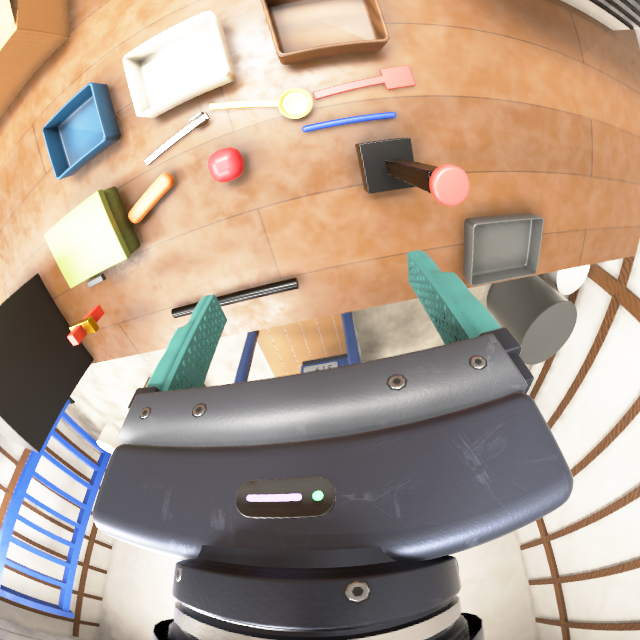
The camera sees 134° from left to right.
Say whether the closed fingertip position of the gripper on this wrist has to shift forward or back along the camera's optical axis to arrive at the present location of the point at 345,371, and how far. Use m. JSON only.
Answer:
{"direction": "back", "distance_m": 0.086}

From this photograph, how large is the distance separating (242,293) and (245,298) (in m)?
0.011

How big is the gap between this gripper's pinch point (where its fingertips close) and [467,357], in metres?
0.105

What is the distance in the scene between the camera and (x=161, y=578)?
2.151 m

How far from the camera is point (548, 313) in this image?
3.388 ft

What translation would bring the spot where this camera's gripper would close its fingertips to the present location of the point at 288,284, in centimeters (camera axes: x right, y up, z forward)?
(-5.2, 4.6, 34.0)

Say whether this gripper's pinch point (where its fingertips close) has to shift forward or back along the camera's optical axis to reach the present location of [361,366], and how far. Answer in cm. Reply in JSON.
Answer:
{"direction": "back", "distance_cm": 8.6}

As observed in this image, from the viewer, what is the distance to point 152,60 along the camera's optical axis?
23.9 centimetres

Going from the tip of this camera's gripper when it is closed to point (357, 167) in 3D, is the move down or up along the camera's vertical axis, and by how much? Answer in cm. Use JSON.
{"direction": "up", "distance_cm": 22.6}

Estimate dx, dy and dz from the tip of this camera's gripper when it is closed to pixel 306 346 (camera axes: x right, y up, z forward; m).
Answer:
(-0.069, -0.163, 1.332)

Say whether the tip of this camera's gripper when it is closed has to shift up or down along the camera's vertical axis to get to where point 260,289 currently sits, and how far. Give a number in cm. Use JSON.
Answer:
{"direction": "up", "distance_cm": 3.8}

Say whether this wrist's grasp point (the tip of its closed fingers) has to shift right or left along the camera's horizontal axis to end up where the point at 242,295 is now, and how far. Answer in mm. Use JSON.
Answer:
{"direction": "left", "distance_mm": 142}

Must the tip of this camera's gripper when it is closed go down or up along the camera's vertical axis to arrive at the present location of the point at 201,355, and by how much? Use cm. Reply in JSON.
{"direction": "down", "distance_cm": 3.6}

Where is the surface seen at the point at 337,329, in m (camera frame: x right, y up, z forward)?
(0.091, -0.050, 1.419)

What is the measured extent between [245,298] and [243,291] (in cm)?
1.4

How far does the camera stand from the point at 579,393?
50.72 inches

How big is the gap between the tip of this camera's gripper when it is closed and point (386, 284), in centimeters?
39.4

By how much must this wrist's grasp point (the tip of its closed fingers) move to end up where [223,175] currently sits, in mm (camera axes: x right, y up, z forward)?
(-137, 195, 195)

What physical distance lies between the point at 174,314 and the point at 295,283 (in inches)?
10.67

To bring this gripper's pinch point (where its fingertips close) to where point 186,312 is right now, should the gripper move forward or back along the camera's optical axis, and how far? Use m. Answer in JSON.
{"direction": "forward", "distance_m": 0.368}
